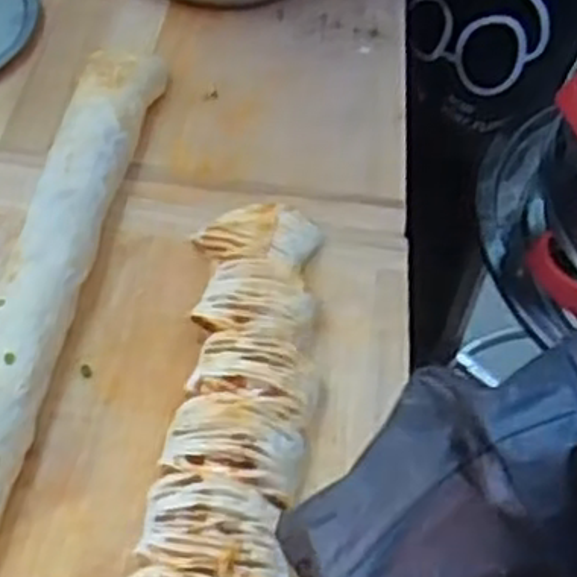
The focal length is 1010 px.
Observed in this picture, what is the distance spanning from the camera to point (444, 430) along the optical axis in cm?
41.6

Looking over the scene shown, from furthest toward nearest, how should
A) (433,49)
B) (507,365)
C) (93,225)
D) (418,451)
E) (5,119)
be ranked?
(507,365) → (433,49) → (5,119) → (93,225) → (418,451)

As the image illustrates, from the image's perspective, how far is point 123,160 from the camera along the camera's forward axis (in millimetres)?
816

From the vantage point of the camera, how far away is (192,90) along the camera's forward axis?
0.915 meters

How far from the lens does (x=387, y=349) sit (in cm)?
73.1

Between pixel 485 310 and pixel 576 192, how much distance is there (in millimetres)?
587

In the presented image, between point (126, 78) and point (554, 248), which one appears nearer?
point (126, 78)

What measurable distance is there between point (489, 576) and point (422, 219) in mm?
1116

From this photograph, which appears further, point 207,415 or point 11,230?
point 11,230

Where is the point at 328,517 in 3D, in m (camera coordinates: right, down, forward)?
(0.014, 0.083, 0.395)

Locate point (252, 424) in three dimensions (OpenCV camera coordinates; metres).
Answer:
(-0.023, 0.083, 0.643)

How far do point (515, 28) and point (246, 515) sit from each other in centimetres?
82.4

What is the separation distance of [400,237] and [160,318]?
0.668ft

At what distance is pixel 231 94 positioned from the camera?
2.995 ft

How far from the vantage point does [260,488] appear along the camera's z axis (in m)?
0.626

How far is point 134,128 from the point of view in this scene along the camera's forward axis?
2.745 feet

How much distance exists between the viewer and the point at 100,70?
86.7 centimetres

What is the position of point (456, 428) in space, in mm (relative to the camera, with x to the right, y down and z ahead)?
(64, 53, 417)

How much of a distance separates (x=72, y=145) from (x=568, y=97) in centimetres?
48.1

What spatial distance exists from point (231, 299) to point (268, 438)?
0.112 meters

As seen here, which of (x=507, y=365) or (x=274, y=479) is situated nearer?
(x=274, y=479)

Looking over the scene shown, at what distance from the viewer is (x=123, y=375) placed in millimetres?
692

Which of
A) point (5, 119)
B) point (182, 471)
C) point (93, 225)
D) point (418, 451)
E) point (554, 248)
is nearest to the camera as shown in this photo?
point (418, 451)
